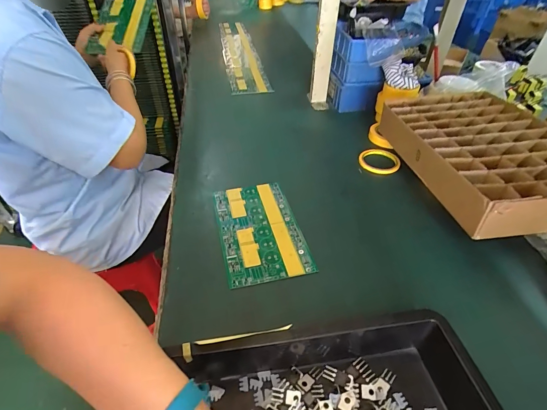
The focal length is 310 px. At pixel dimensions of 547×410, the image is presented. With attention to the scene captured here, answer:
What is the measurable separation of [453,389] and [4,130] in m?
0.736

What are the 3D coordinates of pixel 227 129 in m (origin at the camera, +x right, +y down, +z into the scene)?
(-0.135, -0.220, 0.892)

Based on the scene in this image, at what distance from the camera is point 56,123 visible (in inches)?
19.22

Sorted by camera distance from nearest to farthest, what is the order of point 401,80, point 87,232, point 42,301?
point 42,301, point 87,232, point 401,80

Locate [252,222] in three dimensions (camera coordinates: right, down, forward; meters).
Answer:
(-0.042, 0.034, 0.592)

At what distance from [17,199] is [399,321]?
704 mm

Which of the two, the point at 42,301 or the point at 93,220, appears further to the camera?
the point at 93,220

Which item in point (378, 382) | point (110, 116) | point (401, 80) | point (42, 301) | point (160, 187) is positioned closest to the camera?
point (42, 301)

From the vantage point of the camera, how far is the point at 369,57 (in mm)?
851

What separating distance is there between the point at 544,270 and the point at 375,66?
2.040ft

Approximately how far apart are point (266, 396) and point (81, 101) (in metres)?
0.524

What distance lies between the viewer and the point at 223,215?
607 millimetres

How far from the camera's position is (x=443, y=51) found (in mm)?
996

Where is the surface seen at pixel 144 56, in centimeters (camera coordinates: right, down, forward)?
(-47.5, -54.5, 110.8)

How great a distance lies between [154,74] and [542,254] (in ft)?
4.160

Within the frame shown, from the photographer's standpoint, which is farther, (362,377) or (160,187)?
(160,187)

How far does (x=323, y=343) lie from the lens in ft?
1.355

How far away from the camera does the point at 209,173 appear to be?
722mm

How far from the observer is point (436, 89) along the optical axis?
82.6 cm

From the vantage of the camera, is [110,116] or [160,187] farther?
[160,187]

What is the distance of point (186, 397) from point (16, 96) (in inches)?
19.72

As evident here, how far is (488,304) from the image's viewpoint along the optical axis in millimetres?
489

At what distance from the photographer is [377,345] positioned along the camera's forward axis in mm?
412
